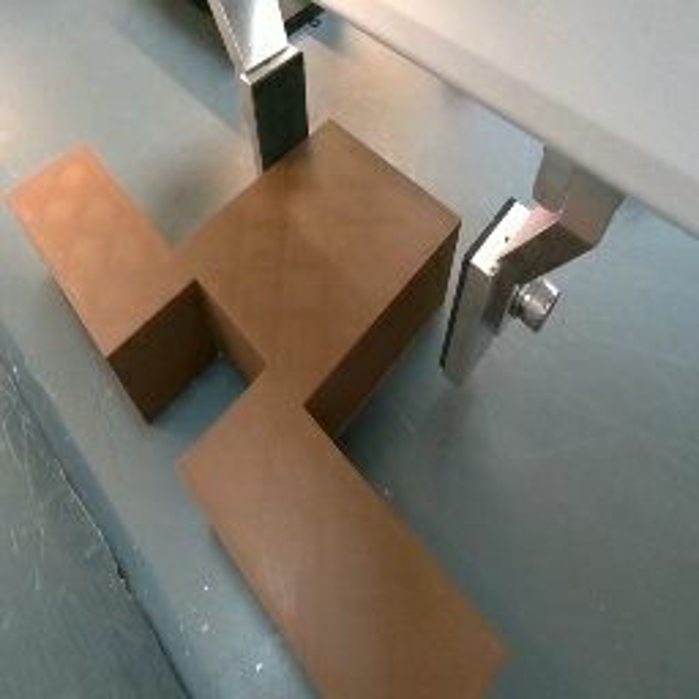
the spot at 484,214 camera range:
17.9 cm
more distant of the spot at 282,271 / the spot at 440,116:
the spot at 440,116
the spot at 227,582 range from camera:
12.0 cm
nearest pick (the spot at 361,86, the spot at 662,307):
the spot at 662,307
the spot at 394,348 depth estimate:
14.3 cm
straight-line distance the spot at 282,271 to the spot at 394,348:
4.2 cm
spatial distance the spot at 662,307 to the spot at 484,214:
7.0 cm
